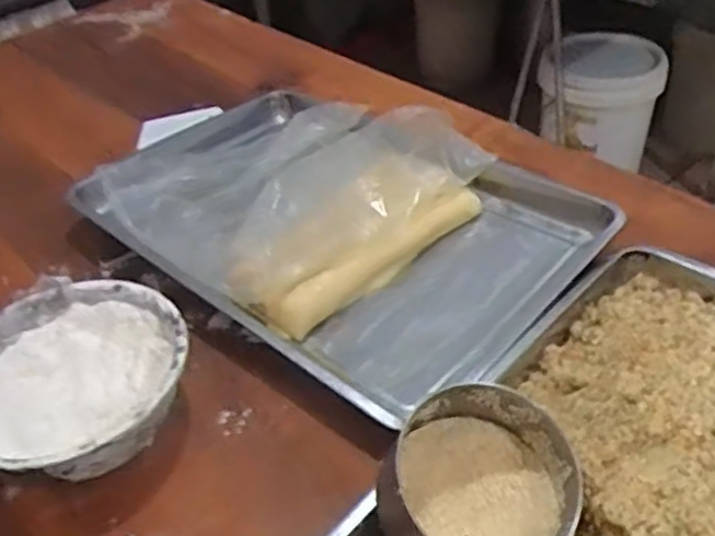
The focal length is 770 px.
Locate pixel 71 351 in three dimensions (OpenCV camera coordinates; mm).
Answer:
(-283, 83, 759)

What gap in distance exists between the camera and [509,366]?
712 mm

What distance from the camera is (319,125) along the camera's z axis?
1.039 meters

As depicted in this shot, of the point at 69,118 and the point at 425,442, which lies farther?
the point at 69,118

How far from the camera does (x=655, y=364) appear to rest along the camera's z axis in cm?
63.7

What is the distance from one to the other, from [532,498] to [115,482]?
1.219 feet

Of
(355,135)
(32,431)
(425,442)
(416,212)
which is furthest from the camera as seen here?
(355,135)

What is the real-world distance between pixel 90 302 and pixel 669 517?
56.4 centimetres

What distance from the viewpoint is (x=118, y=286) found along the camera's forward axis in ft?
2.545

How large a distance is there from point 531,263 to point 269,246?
29.5cm

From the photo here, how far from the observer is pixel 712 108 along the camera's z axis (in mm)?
2045

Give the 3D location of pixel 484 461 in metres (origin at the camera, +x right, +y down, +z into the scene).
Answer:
(0.102, 0.155, 0.614)

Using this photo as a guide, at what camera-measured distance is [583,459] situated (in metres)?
0.579

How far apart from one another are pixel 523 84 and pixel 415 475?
166.3 centimetres

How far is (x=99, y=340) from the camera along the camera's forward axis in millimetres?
769

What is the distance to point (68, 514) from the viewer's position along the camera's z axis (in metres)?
0.672

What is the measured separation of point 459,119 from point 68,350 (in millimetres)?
660

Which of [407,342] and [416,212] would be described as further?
[416,212]

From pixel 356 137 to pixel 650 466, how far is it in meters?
0.599

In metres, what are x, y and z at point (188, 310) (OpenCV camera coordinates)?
(-0.186, 0.046, 0.845)

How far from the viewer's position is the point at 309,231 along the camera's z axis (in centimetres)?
84.9

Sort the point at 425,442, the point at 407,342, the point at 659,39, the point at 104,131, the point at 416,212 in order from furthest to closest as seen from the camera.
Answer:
the point at 659,39, the point at 104,131, the point at 416,212, the point at 407,342, the point at 425,442

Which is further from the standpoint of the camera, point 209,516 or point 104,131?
point 104,131
